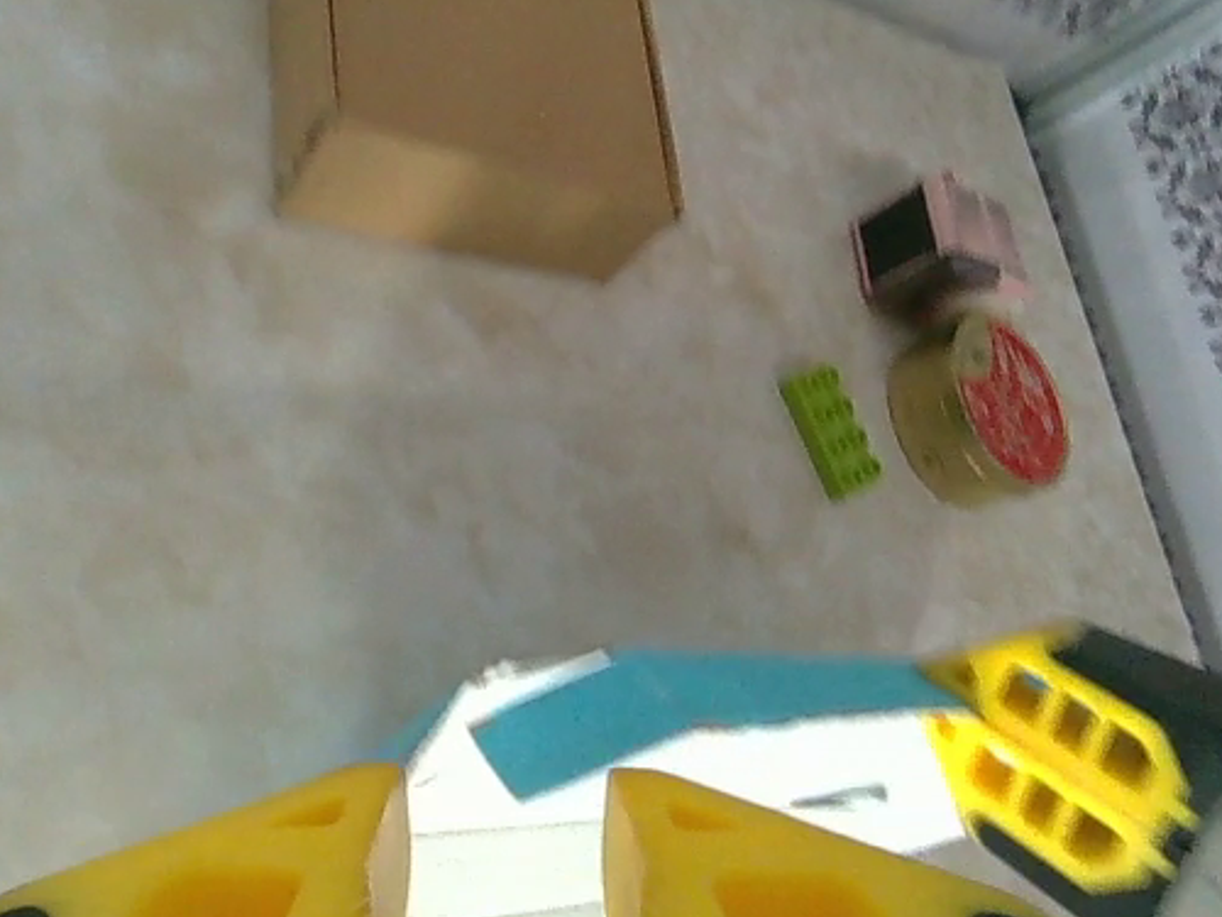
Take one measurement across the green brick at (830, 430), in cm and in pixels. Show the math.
True size ≈ 6.0 cm
Endpoints: (804, 373), (858, 490)
Size in pixels = √((858 - 804)² + (490 - 373)²) = 129 px
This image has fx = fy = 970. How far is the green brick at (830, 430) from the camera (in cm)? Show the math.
Distance = focal length × true size / size in pixels = 970 × 6.0 / 129 = 45.1 cm
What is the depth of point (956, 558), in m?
0.495
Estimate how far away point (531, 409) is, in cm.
37.8
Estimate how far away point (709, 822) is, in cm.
7.9
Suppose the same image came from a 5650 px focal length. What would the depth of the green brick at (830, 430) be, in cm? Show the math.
Distance = focal length × true size / size in pixels = 5650 × 6.0 / 129 = 262.8 cm
